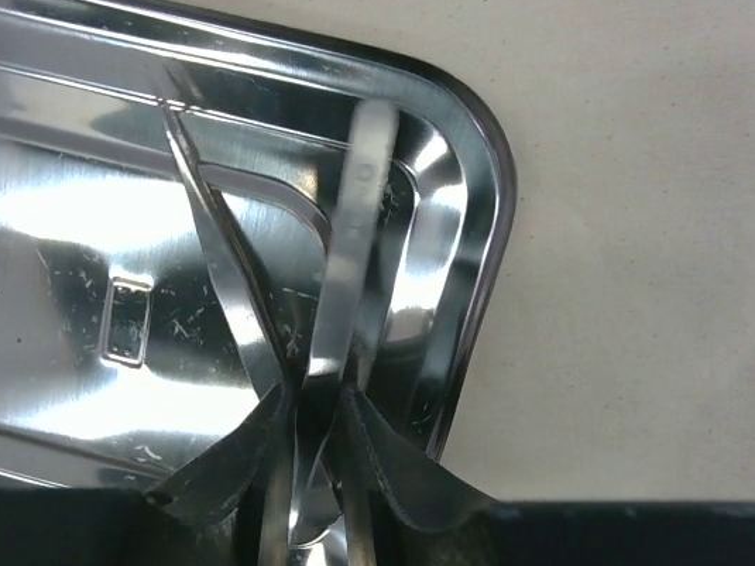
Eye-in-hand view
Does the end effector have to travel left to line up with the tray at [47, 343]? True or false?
true

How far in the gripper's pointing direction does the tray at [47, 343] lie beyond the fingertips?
Something like 16 mm.

